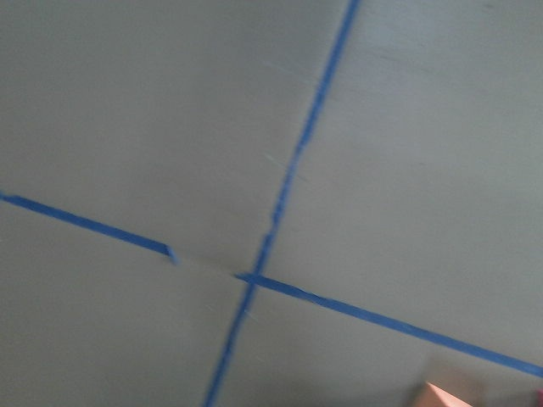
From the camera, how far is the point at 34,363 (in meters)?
0.385

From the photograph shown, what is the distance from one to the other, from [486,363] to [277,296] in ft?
0.681

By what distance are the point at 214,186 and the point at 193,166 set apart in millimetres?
28

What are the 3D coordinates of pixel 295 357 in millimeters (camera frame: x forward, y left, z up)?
(376, -22, -149)

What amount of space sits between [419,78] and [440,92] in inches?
0.96

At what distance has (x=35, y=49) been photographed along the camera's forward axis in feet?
1.278

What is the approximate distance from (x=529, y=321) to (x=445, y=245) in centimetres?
10.7

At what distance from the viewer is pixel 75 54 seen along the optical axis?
388mm

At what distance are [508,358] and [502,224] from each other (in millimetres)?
127

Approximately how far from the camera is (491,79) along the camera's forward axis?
1.225 feet

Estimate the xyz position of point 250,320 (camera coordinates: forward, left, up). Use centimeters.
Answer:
(37.8, 2.1, -11.4)

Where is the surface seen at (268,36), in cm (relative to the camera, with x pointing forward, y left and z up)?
(38.1, 0.4, 16.1)

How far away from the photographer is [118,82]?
386 millimetres

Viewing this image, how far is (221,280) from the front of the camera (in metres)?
0.379

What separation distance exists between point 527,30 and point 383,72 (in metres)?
0.142

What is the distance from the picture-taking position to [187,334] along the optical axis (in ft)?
1.245

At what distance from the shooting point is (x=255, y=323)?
1.239ft

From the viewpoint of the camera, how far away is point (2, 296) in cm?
38.7
